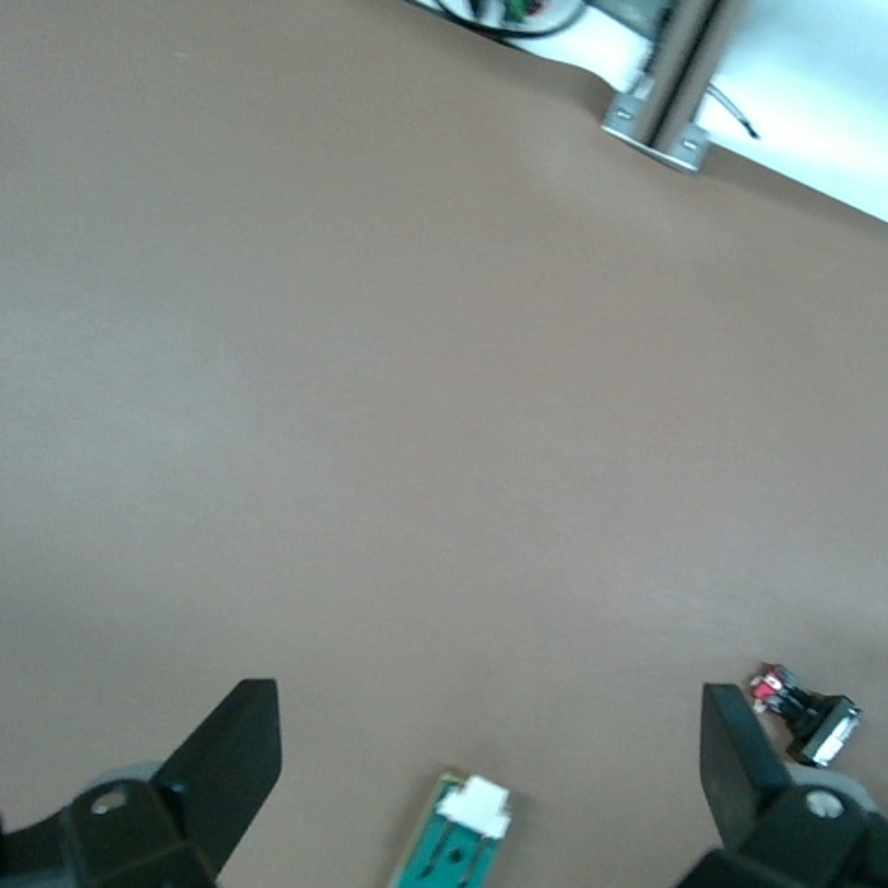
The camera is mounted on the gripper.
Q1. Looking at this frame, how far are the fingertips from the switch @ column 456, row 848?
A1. around 30.0 cm

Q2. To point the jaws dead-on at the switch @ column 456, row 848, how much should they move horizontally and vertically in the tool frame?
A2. left by 3.6 cm, down by 18.7 cm

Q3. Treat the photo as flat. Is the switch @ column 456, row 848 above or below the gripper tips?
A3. below

